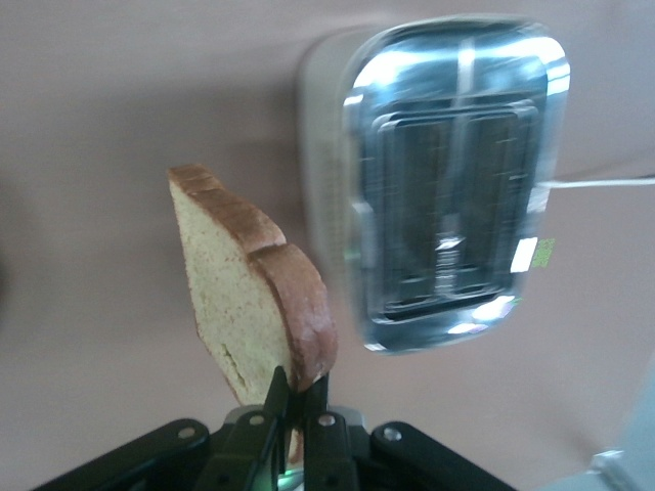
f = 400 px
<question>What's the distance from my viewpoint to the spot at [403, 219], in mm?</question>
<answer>282 mm</answer>
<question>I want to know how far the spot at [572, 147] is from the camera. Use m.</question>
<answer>0.505 m</answer>
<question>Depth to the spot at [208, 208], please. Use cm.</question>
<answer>18.5 cm</answer>
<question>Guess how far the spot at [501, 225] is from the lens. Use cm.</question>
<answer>31.4 cm</answer>
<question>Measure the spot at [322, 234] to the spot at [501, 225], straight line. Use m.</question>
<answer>0.200 m</answer>
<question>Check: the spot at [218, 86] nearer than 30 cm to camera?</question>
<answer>no</answer>
